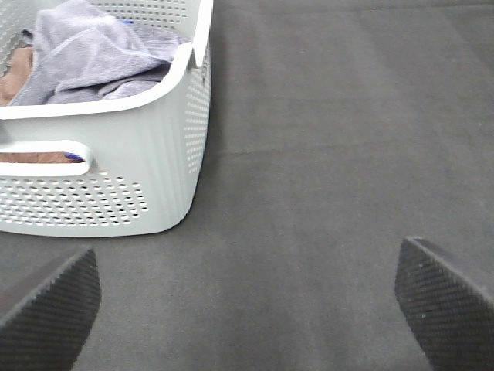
**Is the fingertip distance to the towel at <89, 54> shorter than 29 in? (yes/no)**
Yes.

**Is the grey perforated basket at <147, 154> to the gripper's left or to its right?**
The answer is left.

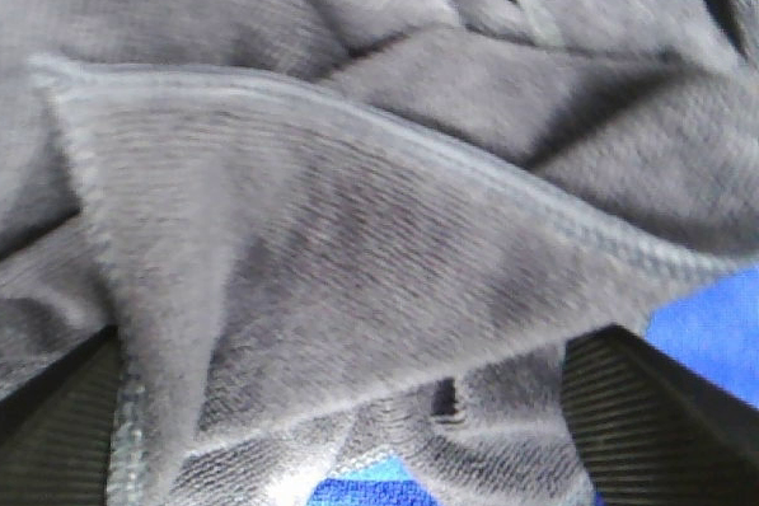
**Is the fingertip distance to the towel at <327, 240> shorter than 2.4 in? (yes/no)**
Yes.

**Is the bright blue cloth at <708, 328> to the gripper's left or to its right?**
The answer is right.

